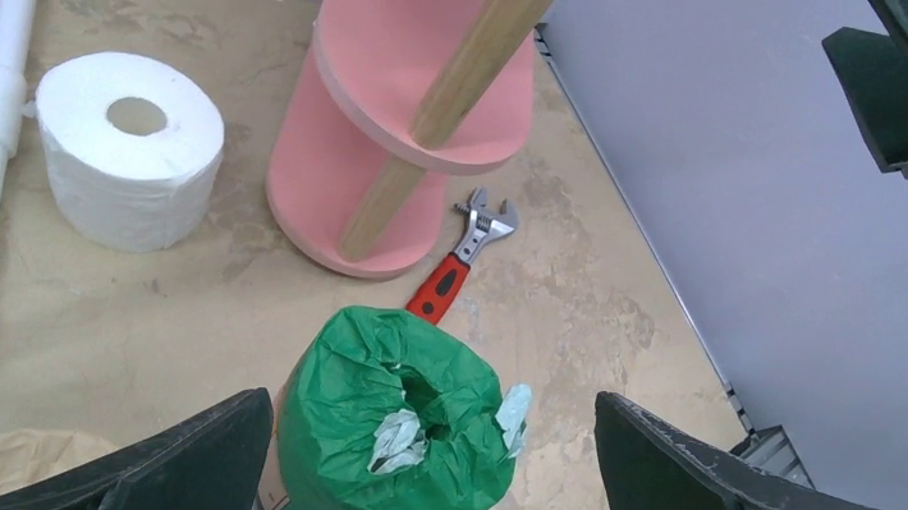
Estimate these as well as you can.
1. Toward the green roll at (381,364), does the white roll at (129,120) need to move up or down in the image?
down
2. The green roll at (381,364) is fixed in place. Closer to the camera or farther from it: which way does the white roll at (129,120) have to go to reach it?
closer
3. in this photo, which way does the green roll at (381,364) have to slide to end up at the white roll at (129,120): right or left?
left
